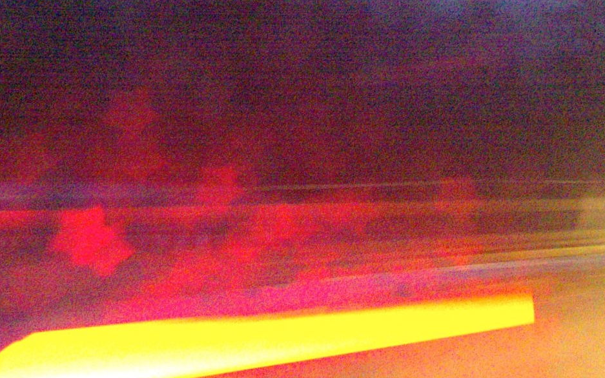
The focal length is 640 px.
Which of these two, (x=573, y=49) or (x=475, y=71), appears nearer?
(x=475, y=71)

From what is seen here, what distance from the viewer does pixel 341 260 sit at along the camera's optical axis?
2377 mm

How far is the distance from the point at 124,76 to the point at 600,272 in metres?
44.6

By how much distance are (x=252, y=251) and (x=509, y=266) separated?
1.21m

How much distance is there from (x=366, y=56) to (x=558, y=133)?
57.8 feet

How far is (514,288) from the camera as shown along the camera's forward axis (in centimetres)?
265

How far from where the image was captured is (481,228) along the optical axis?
270cm

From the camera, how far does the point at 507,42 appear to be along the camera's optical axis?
45352 mm

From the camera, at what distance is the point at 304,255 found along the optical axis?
236 centimetres

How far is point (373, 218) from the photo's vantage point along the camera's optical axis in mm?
2469

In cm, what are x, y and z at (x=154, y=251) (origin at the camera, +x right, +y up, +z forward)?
(-44, -18, 196)

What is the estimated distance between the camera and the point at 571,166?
36.7 meters

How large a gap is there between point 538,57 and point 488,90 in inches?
447

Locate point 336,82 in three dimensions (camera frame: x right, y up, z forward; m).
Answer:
(1.21, 3.55, 21.94)

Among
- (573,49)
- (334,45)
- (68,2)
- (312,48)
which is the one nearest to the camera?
(68,2)

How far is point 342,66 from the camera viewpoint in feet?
75.3

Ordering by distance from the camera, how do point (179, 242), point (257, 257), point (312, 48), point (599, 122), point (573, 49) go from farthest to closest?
1. point (573, 49)
2. point (599, 122)
3. point (312, 48)
4. point (257, 257)
5. point (179, 242)

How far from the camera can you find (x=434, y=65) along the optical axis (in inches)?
960

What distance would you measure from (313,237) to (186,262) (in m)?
0.50

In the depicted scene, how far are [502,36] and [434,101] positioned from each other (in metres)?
22.3

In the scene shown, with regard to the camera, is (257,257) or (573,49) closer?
(257,257)

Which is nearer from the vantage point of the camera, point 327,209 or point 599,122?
point 327,209

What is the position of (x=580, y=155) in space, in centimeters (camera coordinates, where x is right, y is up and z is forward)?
(1393, 161, 3107)
